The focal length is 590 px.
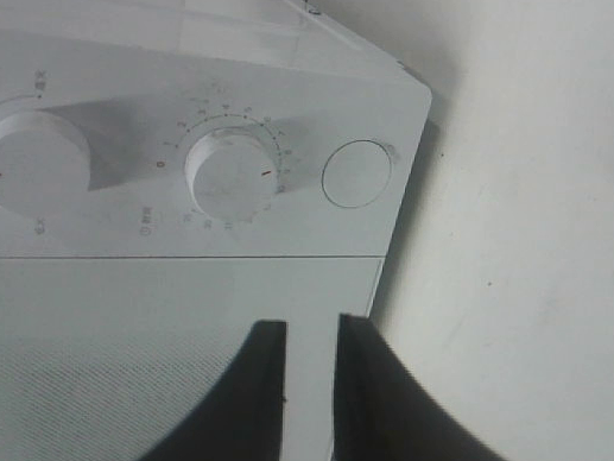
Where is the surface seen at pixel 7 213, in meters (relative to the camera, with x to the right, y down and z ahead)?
(-0.120, -0.007, 0.240)

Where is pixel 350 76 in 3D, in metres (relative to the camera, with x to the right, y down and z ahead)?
(0.019, -0.067, 0.256)

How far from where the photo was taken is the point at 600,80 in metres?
0.205

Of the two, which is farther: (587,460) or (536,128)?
(536,128)

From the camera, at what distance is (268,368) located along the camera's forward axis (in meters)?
0.095

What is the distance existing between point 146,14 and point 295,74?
0.276ft

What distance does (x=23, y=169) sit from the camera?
0.711 feet

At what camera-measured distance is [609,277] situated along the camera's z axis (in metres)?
0.200

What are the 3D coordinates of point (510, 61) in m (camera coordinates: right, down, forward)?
(0.086, -0.072, 0.249)

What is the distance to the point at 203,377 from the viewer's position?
317 millimetres

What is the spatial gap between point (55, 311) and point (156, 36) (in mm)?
130

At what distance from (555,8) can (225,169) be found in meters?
0.142

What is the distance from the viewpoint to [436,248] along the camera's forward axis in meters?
0.298

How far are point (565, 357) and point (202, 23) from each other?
8.61 inches

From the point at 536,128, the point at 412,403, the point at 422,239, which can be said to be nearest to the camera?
the point at 412,403

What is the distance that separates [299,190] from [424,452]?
207 millimetres

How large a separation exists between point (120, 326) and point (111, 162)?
8.6cm

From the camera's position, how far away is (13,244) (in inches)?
9.75

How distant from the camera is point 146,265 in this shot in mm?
272

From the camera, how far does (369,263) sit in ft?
1.016

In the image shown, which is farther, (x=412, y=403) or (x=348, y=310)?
(x=348, y=310)

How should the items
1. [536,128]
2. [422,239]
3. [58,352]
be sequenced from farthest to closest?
[422,239], [58,352], [536,128]

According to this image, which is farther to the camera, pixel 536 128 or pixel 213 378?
pixel 213 378
